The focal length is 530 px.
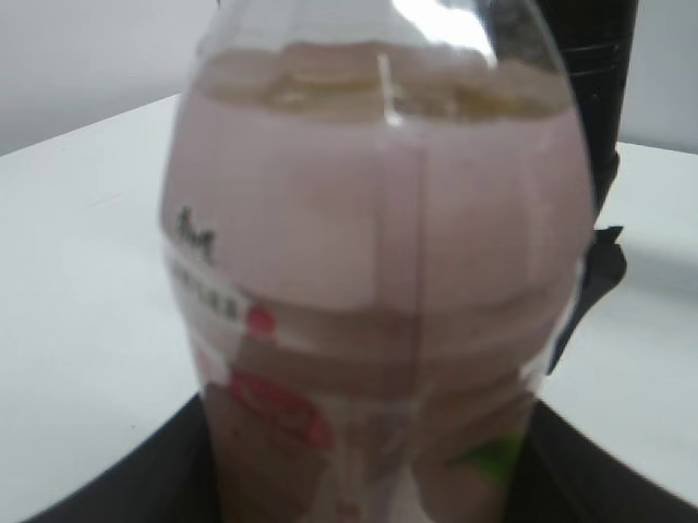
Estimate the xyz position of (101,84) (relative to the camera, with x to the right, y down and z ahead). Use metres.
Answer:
(-0.236, -0.153, 0.509)

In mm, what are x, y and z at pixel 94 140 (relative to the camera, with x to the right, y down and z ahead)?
(-214, -89, 448)

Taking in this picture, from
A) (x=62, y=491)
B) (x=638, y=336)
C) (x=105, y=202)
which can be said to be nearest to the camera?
(x=62, y=491)

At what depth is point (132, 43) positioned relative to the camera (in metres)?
0.511

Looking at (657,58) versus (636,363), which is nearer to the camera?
(636,363)

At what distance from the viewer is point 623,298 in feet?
0.942

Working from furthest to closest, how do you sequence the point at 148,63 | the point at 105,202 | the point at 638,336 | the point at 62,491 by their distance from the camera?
the point at 148,63
the point at 105,202
the point at 638,336
the point at 62,491

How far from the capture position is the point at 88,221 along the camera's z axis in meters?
0.344

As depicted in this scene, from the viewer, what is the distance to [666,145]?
435 mm

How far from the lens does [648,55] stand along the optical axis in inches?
16.34

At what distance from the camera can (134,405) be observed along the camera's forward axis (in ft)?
0.748

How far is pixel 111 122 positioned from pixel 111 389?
31.9cm

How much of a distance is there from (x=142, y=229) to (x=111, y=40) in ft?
0.839

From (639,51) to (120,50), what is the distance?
0.450 meters

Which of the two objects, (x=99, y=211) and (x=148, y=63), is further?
(x=148, y=63)

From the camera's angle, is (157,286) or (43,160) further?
(43,160)

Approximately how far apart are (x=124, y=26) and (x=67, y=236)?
10.37 inches

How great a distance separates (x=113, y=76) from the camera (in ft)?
1.687

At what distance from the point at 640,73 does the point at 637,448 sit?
32.3 centimetres

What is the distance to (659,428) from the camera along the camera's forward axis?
8.70 inches

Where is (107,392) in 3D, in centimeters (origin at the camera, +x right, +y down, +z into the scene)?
(-10.6, 6.3, 23.4)

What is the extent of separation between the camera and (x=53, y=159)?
0.415m

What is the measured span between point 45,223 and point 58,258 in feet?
0.144
